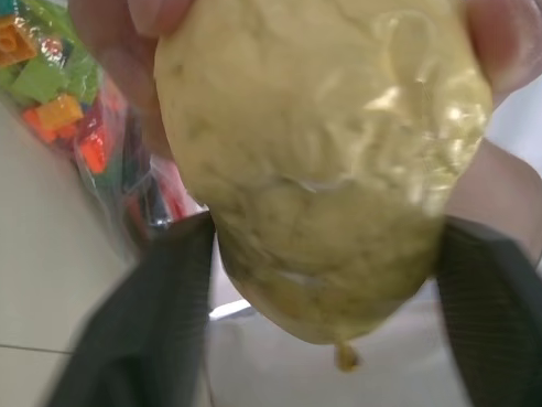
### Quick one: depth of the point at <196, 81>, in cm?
7.7 cm

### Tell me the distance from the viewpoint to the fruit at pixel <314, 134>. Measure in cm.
6.8 cm

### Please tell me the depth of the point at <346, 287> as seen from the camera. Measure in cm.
8.5 cm

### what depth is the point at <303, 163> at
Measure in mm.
70 mm

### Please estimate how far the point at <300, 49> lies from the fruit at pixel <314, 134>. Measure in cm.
1.4 cm

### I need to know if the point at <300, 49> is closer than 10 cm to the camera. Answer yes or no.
yes

